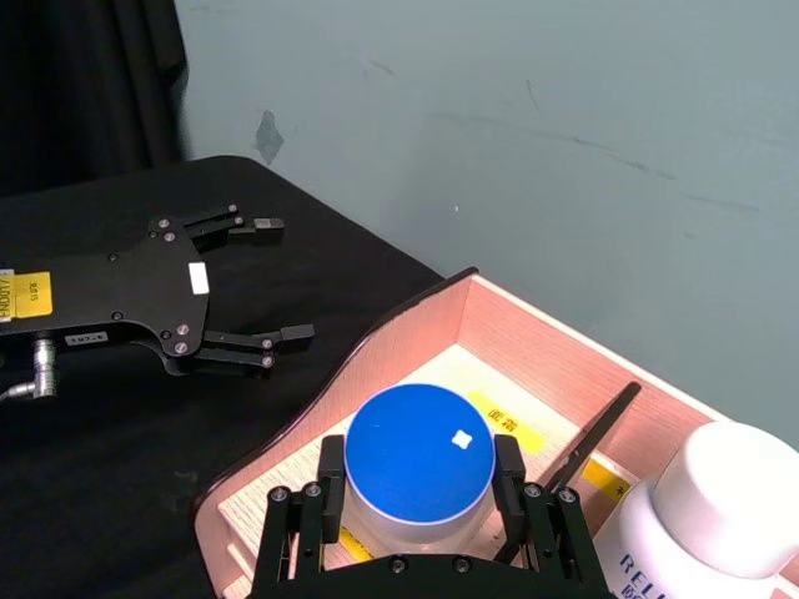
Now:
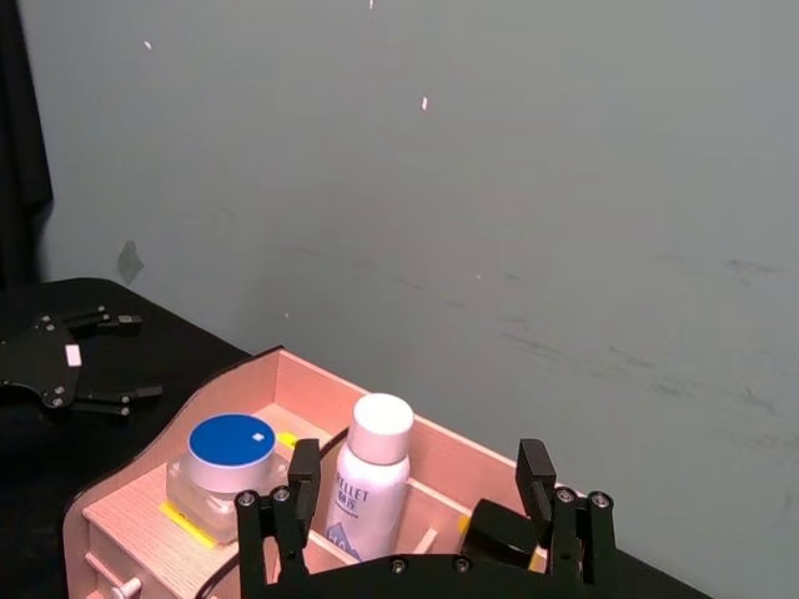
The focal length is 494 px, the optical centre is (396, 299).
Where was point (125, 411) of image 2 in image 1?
[267, 361]
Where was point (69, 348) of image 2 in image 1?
[193, 268]
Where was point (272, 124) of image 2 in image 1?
out of view
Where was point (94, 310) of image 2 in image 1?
[223, 210]
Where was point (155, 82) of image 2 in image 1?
out of view
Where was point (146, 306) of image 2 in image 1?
[289, 191]
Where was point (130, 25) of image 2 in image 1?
out of view
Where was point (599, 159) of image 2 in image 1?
out of view
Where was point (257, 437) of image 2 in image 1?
[461, 440]
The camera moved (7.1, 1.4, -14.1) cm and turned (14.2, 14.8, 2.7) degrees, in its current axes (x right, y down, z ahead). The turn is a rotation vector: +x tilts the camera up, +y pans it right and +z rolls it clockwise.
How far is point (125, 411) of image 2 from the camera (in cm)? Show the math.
In image 1: (267, 361)
Lens distortion: small
Without the rotation = (267, 361) rotated by (-14.2, -14.8, -2.7) degrees = (108, 519)
Parallax in y = 519 - 411 = 108 px
Pixels from centre = 519 - 299 = 220 px
Depth = (focal length * move down - pixels from centre * move ahead) / parallax = (494 * 1.4 - 220 * (-14.1)) / 108 = (691.6 - (-3102)) / 108 = 3793.6 / 108 = 35.1 cm
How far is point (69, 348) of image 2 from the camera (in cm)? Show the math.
In image 1: (193, 268)
Lens distortion: small
Without the rotation = (193, 268) rotated by (-14.2, -14.8, -2.7) degrees = (17, 412)
Parallax in y = 412 - 348 = 64 px
Pixels from centre = 412 - 299 = 113 px
Depth = (focal length * move down - pixels from centre * move ahead) / parallax = (494 * 1.4 - 113 * (-14.1)) / 64 = (691.6 - (-1593.3)) / 64 = 2284.9 / 64 = 35.7 cm
